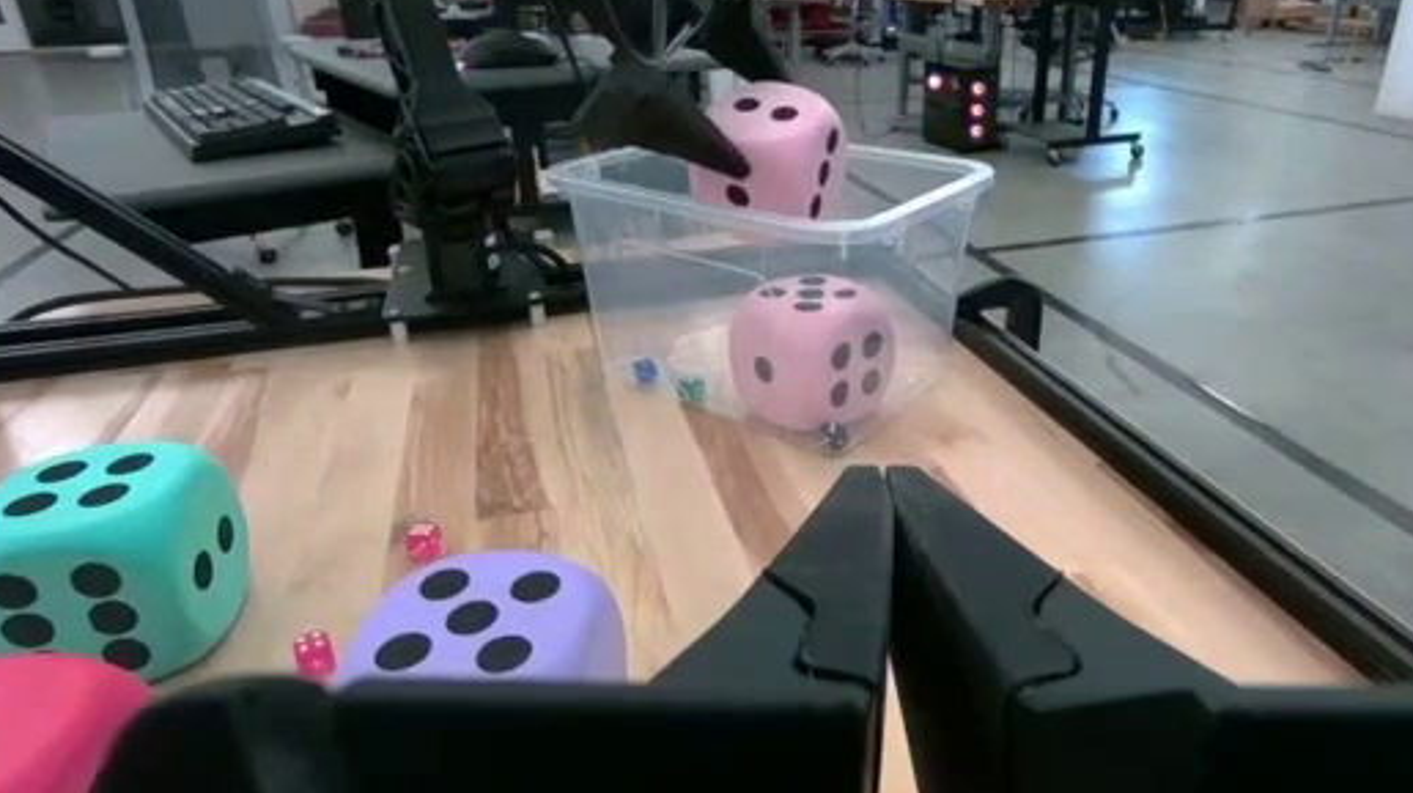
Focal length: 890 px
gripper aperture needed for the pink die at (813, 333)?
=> approx. 101 millimetres
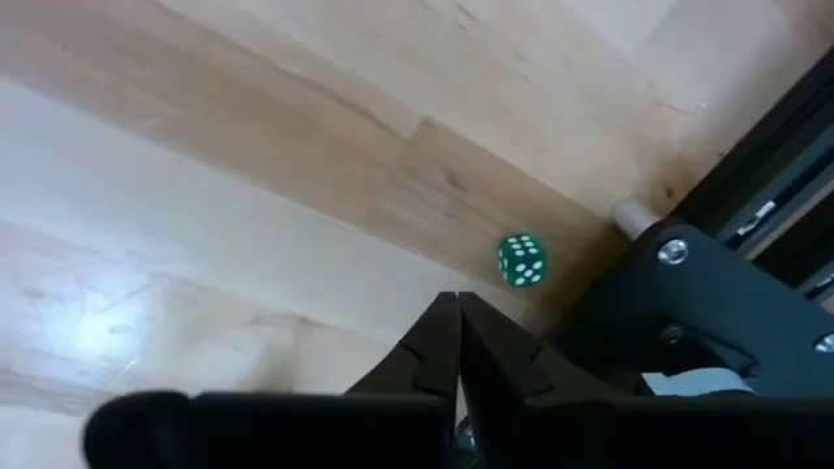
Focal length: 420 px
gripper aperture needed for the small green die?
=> approx. 17 millimetres
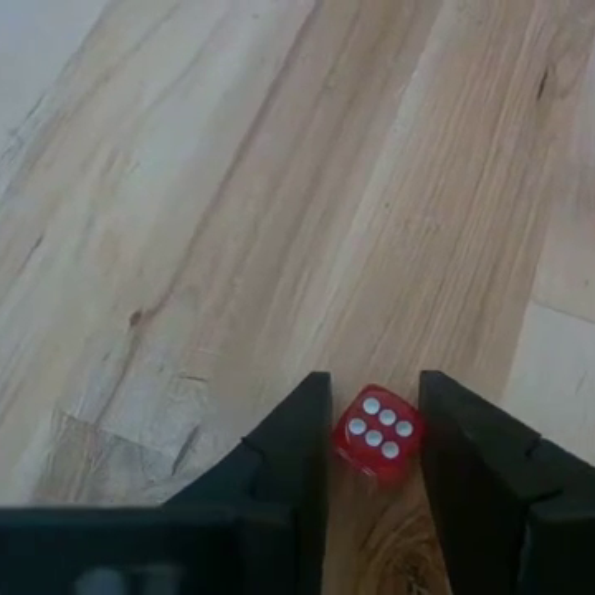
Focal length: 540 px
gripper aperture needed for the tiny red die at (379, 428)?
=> approx. 15 millimetres
